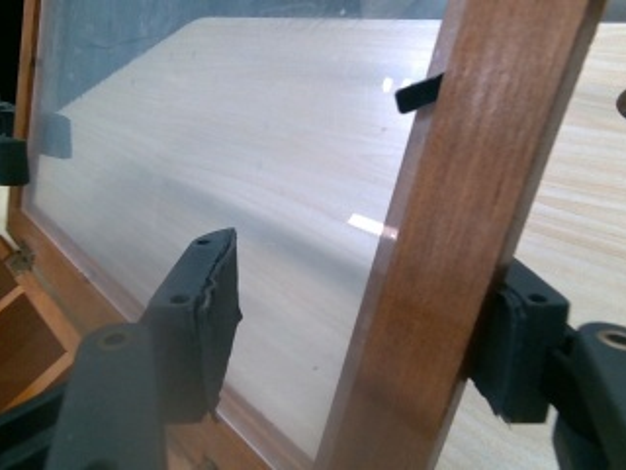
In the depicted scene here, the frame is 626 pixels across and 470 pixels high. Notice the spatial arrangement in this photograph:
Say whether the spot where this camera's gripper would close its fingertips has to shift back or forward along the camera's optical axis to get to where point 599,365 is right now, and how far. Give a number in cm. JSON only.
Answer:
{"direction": "back", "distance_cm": 5.2}

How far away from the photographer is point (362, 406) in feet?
0.276

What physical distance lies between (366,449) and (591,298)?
134 millimetres

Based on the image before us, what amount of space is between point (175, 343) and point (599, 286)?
174 mm

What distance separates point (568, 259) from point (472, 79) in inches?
5.81

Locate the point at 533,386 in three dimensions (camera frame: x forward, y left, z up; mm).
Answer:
(72, -37, -26)

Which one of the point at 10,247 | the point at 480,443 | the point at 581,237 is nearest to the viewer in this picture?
the point at 480,443

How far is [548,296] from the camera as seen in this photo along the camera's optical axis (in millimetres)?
72

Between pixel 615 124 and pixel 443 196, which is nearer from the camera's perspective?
pixel 443 196

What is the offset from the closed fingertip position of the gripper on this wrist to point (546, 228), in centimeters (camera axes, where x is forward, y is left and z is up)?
(8.7, -10.3, 1.0)

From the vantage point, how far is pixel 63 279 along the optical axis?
0.645ft

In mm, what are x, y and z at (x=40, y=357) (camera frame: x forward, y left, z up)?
(201, 133, -59)

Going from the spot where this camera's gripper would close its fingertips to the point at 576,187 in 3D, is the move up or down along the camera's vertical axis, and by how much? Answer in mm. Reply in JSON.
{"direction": "up", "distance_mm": 30}

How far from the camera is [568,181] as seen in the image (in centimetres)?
21.5

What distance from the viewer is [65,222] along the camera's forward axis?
0.214 metres

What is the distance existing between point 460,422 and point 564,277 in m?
0.077

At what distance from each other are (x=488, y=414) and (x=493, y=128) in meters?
0.122

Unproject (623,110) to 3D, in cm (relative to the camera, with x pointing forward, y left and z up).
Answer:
(23.7, -17.0, 6.8)

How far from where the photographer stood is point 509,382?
72 mm

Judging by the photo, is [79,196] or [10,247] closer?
[79,196]

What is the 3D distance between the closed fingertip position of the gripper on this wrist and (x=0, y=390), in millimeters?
185

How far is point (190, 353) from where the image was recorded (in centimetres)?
7.0

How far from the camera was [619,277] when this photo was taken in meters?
0.175

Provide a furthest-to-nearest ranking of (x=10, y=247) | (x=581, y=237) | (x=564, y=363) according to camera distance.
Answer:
(x=10, y=247) → (x=581, y=237) → (x=564, y=363)

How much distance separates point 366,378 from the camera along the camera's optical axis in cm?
8.3

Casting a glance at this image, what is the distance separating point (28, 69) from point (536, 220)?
0.267 metres
